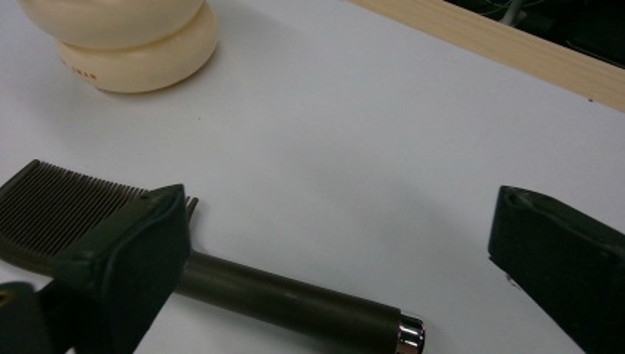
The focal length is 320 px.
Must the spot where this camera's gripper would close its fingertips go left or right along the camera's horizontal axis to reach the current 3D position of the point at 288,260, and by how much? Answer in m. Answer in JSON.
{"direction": "left", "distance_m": 0.020}

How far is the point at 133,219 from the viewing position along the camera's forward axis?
0.227ft

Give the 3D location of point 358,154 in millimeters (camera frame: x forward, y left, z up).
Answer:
(184, -27, 13)

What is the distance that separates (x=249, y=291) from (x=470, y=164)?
13.8 centimetres

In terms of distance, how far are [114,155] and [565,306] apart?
0.208m

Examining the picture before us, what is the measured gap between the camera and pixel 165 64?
19.2cm

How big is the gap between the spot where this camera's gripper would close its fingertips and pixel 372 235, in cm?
5.3

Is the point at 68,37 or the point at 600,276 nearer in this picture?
the point at 600,276

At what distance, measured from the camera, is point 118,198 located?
0.161m

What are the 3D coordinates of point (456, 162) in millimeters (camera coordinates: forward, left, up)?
(181, -82, 8)

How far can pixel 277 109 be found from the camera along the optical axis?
20.3 cm

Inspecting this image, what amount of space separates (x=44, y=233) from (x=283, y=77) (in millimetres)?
159

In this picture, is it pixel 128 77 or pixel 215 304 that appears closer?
pixel 215 304

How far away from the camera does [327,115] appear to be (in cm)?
20.0

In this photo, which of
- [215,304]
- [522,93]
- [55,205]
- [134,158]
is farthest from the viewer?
[522,93]

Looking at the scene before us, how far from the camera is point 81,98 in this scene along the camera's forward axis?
209mm

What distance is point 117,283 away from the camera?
5.9 centimetres

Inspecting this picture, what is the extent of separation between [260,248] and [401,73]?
0.506ft

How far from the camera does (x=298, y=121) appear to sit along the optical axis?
0.648 feet

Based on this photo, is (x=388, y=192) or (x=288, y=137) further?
(x=288, y=137)

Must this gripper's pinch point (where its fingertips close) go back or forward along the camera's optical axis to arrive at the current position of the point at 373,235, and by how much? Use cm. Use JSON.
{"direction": "forward", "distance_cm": 4.5}

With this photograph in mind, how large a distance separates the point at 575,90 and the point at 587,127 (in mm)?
67

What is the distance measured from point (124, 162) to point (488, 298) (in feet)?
0.653

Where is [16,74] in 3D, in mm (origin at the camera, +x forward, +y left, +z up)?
(221, 205, 72)

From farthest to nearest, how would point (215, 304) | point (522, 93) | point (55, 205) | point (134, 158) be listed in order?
point (522, 93), point (134, 158), point (55, 205), point (215, 304)

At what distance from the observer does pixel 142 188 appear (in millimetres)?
171

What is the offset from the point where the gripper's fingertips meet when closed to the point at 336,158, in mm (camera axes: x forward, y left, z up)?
(70, -6, 19)
